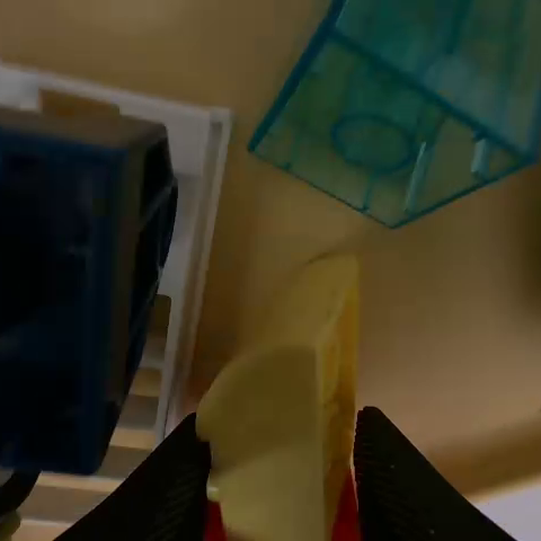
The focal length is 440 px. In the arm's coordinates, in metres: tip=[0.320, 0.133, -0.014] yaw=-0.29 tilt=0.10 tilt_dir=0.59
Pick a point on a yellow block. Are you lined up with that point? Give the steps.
Yellow block: at (273, 433)
Where the gripper would land: (284, 434)
Offset right in the picture ≈ -0.003 m
Offset up in the picture ≈ 0.019 m
Picture right, in the arm's axes = (cos(yaw), sin(yaw)) = (cos(-0.29), sin(-0.29)) = (0.958, -0.286)
Picture up, in the arm's axes = (-sin(yaw), cos(yaw)) = (0.286, 0.958)
Move = offset right * picture right + offset up * picture up = -0.003 * (0.958, -0.286) + 0.019 * (0.286, 0.958) = (0.003, 0.019) m
Goal = tip + move = (0.320, 0.133) + (0.003, 0.019) = (0.323, 0.152) m
Distance to move = sqrt(0.003^2 + 0.019^2) = 0.019 m
Lined up (within 0.02 m)? 0.019 < 0.02, so yes
